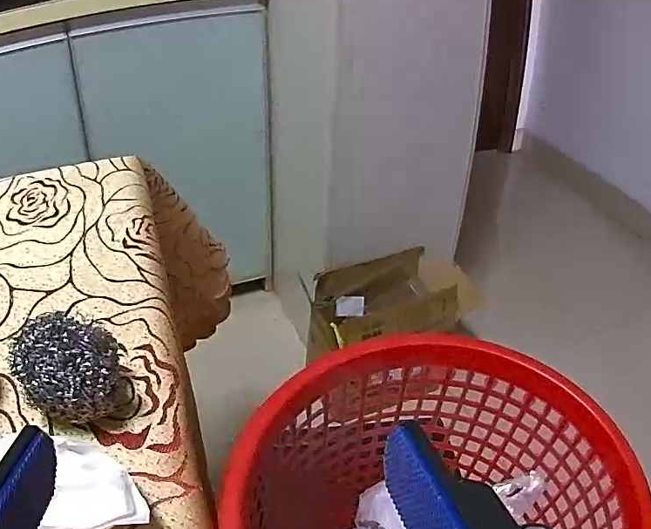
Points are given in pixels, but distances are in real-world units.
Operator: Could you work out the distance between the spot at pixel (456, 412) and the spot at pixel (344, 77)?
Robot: approx 649mm
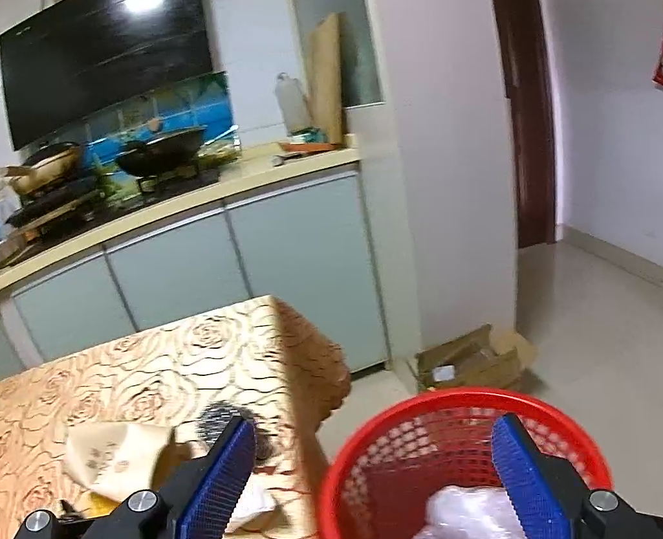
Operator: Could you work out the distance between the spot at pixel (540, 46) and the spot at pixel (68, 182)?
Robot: approx 2254mm
